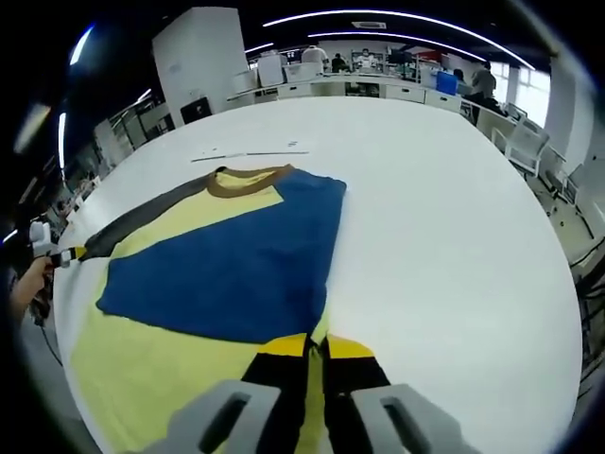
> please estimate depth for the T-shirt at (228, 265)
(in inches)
6.4 inches
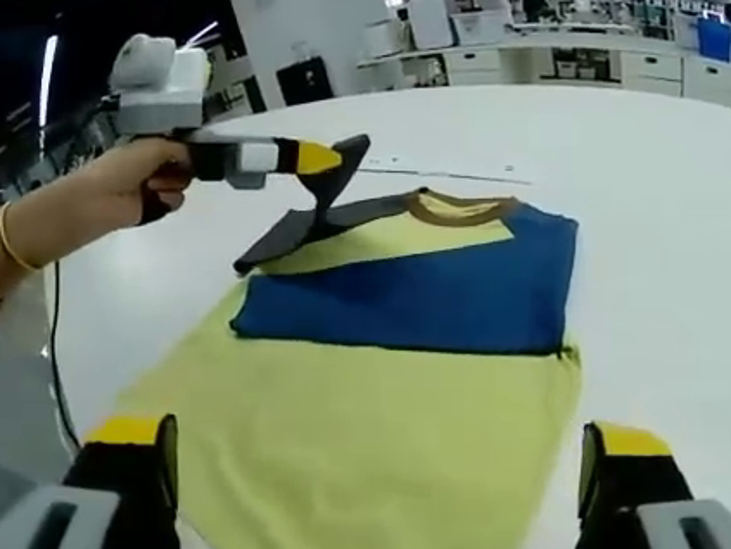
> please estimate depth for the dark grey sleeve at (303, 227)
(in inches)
18.3 inches
